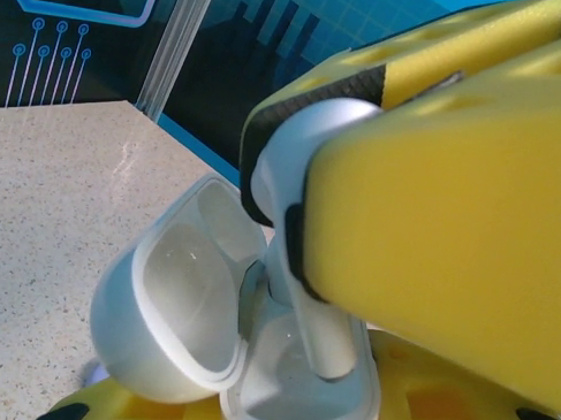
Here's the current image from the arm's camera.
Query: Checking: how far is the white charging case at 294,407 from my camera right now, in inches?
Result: approx. 2.4 in
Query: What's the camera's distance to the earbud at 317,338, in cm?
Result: approx. 5.0 cm
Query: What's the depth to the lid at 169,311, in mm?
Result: approx. 59 mm
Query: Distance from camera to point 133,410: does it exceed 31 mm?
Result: yes
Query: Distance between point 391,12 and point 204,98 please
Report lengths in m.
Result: approx. 0.369 m
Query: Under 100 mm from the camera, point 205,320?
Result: yes
